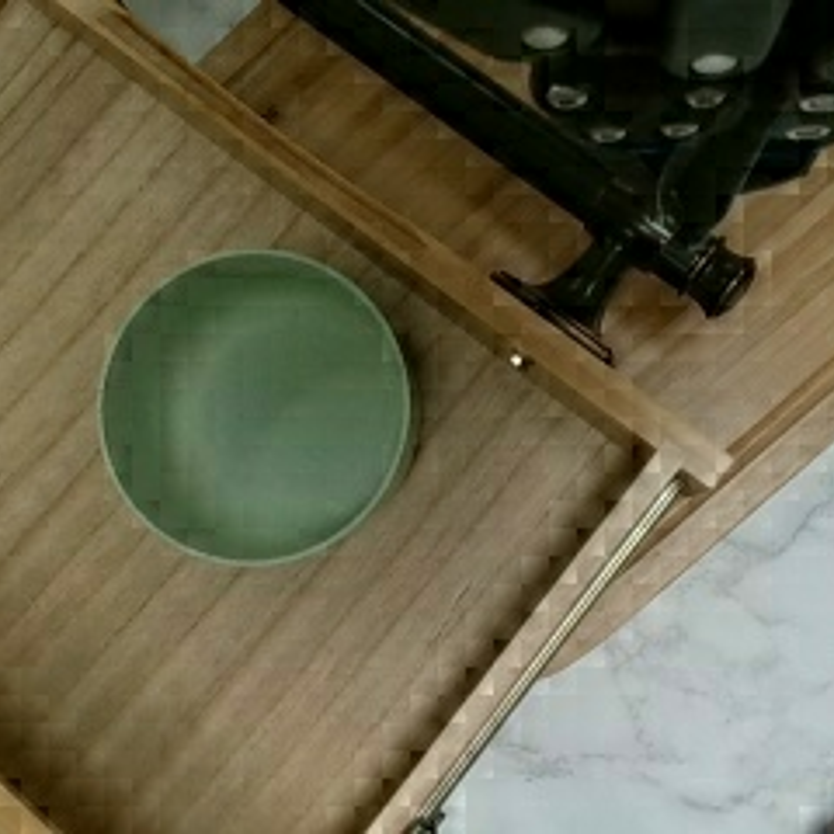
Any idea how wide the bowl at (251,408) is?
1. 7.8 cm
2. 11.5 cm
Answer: 2
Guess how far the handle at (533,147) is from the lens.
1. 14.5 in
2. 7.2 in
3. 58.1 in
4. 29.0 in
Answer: 1
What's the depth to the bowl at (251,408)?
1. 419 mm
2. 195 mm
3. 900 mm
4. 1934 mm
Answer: 1
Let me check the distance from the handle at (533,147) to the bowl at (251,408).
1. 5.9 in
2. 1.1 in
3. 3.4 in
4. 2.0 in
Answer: 1
